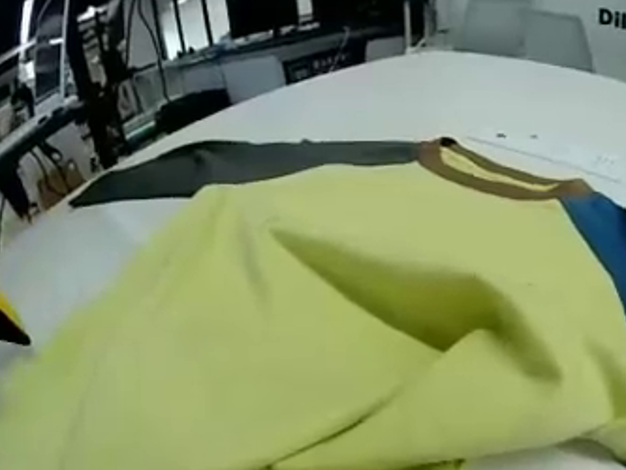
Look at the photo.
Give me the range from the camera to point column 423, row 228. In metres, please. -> 0.224
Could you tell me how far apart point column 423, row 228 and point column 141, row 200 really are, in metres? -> 0.295
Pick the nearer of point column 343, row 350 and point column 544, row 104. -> point column 343, row 350
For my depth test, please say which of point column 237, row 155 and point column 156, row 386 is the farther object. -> point column 237, row 155
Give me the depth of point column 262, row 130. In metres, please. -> 0.486
